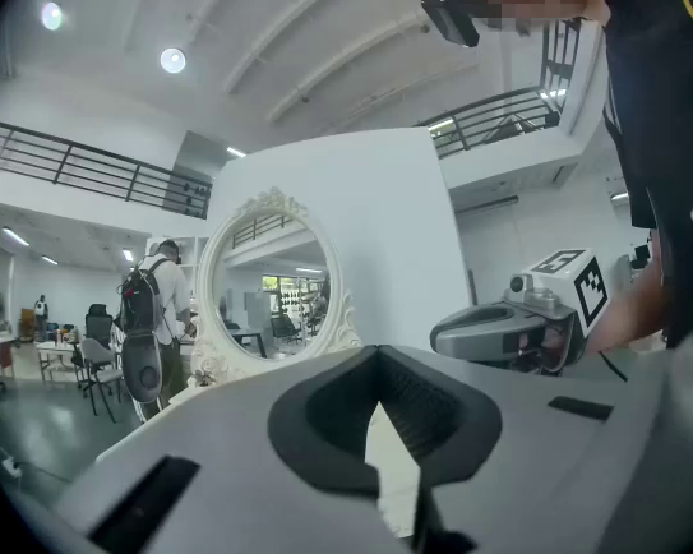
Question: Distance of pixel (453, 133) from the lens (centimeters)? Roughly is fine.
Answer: It's about 212 centimeters away.

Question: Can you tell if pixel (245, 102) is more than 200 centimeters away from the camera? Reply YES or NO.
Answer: YES

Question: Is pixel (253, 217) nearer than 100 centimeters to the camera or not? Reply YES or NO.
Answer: YES

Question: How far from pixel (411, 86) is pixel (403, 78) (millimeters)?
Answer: The distance is about 375 millimeters.

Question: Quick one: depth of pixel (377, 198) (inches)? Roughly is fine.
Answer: Looks like 40 inches.

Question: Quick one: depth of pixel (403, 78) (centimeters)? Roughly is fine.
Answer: Maybe 320 centimeters.

